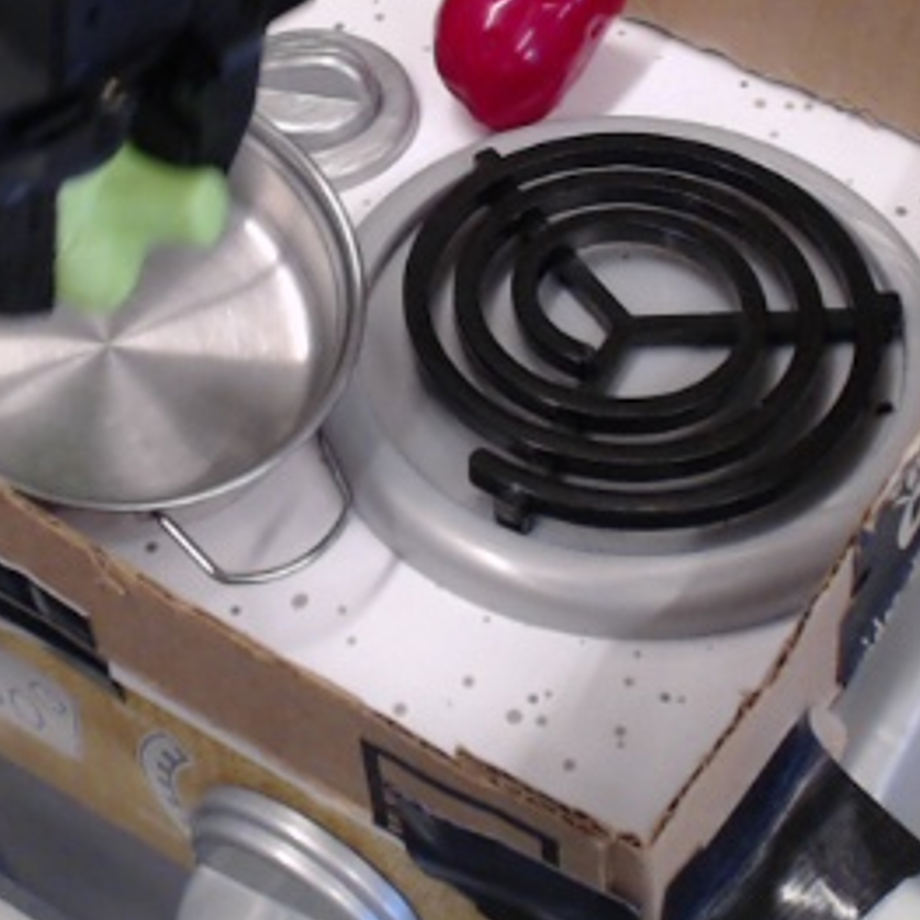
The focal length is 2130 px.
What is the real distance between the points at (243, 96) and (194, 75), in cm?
1.1
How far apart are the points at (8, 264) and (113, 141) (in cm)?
5.5
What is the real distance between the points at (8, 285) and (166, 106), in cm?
4.5
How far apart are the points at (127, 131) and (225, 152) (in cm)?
2.5
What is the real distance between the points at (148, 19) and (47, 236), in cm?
4.6
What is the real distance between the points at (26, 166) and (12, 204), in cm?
0.7
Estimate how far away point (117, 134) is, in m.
0.408
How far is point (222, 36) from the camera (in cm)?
36.7
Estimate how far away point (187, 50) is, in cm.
36.9
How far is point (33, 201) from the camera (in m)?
0.351
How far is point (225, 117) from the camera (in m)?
0.377
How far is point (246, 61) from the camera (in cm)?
36.8
